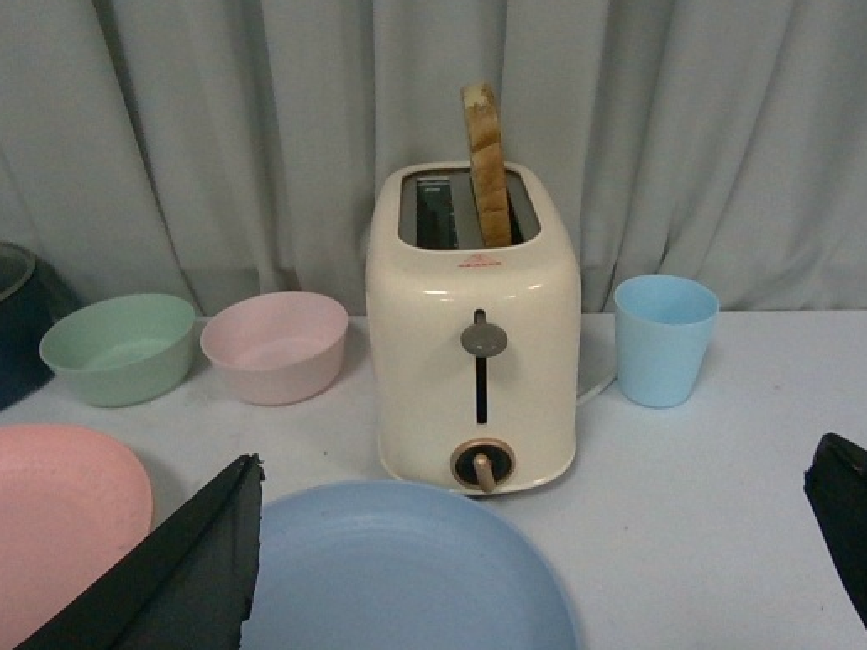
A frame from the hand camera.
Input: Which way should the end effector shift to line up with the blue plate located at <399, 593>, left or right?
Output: Left, that's it.
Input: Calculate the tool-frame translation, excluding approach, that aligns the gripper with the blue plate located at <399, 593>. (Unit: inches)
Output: It's 1.6 in left and 10.0 in down in the gripper's frame.
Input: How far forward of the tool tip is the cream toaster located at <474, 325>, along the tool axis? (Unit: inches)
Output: Approximately 8.8 in.
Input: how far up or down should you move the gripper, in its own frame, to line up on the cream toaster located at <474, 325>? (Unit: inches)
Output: It's 4.5 in down.
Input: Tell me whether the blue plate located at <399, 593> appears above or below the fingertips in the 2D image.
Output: The blue plate located at <399, 593> appears below the fingertips in the 2D image.
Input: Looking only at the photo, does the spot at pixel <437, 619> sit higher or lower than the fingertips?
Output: The spot at pixel <437, 619> is lower in the photo.
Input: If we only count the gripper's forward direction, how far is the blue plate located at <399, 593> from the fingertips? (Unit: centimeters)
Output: 16.6 cm from the fingertips.
